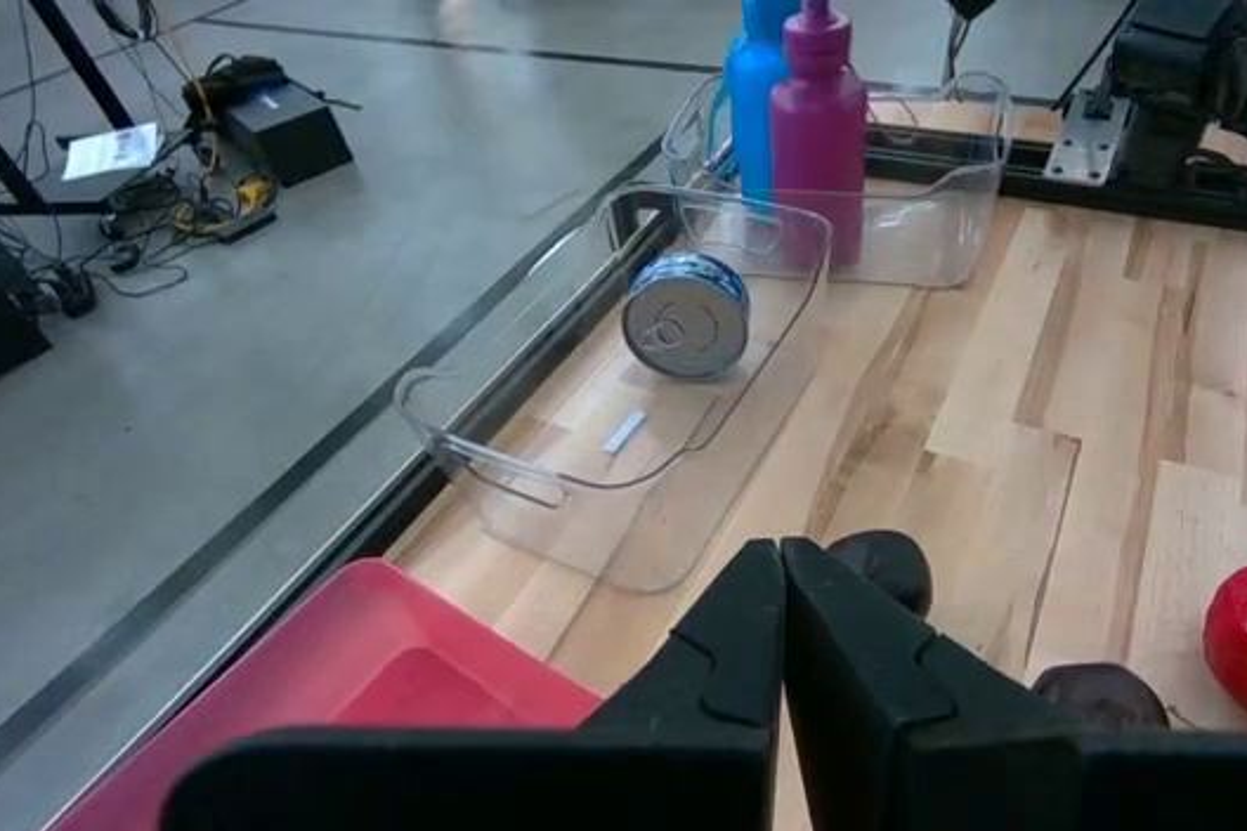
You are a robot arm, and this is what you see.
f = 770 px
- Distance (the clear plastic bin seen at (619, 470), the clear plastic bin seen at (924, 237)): 29.1 centimeters
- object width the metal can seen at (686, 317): 8.4 centimeters
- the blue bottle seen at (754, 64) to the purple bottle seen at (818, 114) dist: 8.2 centimeters
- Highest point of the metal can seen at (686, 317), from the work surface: 8.8 centimeters
